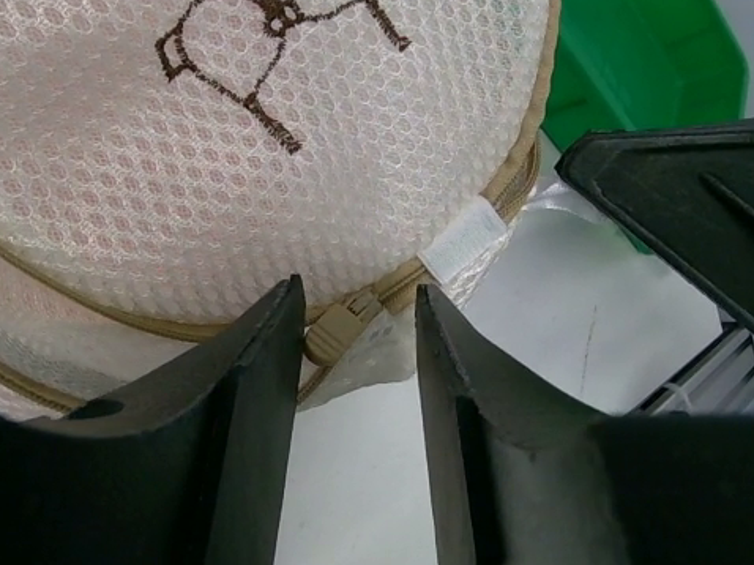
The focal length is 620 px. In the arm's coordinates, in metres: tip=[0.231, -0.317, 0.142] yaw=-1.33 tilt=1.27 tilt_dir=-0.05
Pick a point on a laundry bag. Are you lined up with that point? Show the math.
Laundry bag: at (193, 73)
Spot straight below the gripper: (338, 297)
Offset right in the image ≈ -0.045 m
Offset up in the image ≈ 0.044 m
Image right, in the arm's axes = (cos(yaw), sin(yaw)) = (cos(-1.33), sin(-1.33)) = (0.238, -0.971)
Image up, in the arm's axes = (-sin(yaw), cos(yaw)) = (0.971, 0.238)
Move = offset right × image right + offset up × image up = -0.045 × (0.238, -0.971) + 0.044 × (0.971, 0.238) = (0.032, 0.054) m
Target = tip + move = (0.231, -0.317) + (0.032, 0.054) = (0.263, -0.263) m
Length of the move = √(0.032² + 0.054²) = 0.063 m
Lined up (within 0.02 m)? 0.063 ≥ 0.02, so no
